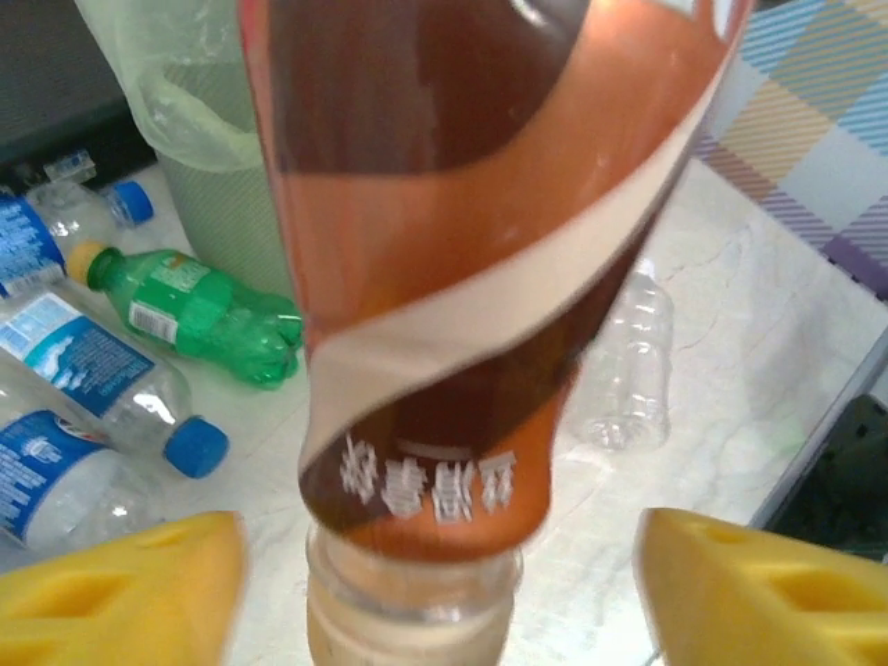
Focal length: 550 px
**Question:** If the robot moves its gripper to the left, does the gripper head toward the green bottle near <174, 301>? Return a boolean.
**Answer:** true

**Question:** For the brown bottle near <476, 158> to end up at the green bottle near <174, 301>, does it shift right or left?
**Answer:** left

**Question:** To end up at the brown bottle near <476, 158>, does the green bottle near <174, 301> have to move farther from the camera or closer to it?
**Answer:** closer

